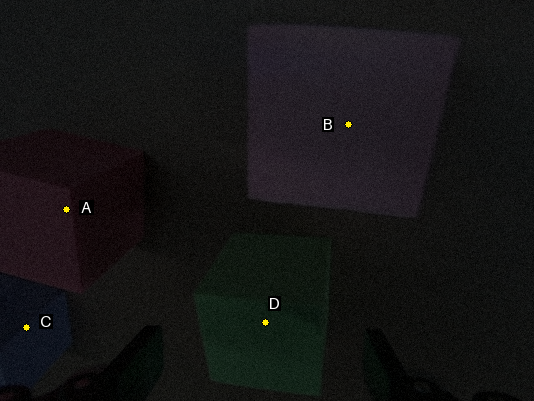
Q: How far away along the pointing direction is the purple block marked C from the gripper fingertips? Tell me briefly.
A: About 6.4 cm.
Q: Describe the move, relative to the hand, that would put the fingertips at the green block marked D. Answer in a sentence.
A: The green block marked D is 0.1 cm right, 1.4 cm up and 0.6 cm back.
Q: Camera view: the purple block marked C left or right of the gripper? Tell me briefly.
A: Left, judging by the image.
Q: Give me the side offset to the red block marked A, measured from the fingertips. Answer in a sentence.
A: My estimate is 8.5 cm left.
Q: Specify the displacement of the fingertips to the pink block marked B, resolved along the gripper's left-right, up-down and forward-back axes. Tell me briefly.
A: 3.1 cm right, 9.7 cm up and 4.4 cm back, gripper frame.
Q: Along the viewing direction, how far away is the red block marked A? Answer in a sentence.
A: I'd say 14.9 cm.
